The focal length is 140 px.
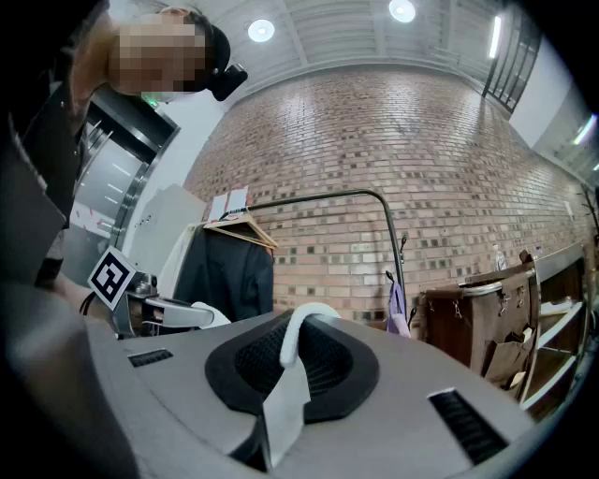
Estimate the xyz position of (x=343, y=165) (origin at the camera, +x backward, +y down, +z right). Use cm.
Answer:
(-95.2, -54.5, 31.9)

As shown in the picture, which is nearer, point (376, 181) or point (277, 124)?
point (376, 181)

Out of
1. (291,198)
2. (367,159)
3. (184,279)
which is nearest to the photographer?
(184,279)

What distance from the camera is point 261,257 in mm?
802

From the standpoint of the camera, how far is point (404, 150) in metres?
0.836

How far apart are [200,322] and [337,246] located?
0.730m

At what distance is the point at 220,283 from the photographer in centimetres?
58.5

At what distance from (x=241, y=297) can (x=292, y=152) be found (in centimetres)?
121.5

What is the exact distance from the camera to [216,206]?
1237mm

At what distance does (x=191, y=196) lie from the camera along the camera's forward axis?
1.134 m

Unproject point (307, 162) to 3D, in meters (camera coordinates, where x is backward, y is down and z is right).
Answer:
(-1.062, -0.619, 0.061)

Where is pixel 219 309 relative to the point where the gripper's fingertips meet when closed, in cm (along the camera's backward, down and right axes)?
(-44.5, 26.9, -35.8)

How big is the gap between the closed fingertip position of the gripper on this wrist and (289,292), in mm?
741

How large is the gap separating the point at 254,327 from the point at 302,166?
117.4 cm

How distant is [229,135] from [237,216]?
6.187 feet

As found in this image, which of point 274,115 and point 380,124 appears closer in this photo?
point 380,124

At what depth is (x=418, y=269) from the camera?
62.0 cm

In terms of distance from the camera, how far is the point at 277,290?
821 millimetres

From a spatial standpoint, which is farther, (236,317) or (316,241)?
(316,241)

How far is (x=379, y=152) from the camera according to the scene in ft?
2.929

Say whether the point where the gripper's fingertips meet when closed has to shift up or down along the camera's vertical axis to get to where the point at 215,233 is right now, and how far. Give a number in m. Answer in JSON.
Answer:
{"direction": "up", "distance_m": 0.078}

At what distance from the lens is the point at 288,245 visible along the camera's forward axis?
2.912 ft

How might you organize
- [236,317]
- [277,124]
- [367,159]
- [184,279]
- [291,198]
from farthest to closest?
[277,124]
[367,159]
[291,198]
[236,317]
[184,279]

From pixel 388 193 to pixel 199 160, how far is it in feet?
8.515

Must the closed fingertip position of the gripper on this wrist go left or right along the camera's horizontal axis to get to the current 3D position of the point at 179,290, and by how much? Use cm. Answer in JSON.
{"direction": "left", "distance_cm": 47.1}

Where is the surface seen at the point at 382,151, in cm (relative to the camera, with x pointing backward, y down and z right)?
(-89.1, -67.3, 63.3)

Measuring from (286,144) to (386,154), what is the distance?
2.939 ft
